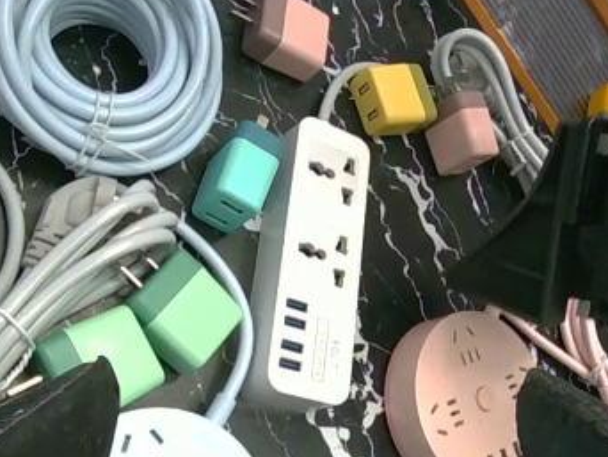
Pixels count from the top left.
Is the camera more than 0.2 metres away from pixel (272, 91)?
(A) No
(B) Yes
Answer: B
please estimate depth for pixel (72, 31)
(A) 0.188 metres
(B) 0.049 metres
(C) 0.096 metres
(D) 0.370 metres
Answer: D
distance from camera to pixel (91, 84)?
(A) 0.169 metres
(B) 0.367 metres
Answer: B
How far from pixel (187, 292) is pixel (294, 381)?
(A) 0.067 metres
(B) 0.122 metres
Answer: A
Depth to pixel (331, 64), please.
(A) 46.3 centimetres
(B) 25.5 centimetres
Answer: A
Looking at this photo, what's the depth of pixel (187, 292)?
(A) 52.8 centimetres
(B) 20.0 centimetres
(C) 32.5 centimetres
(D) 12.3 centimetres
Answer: C
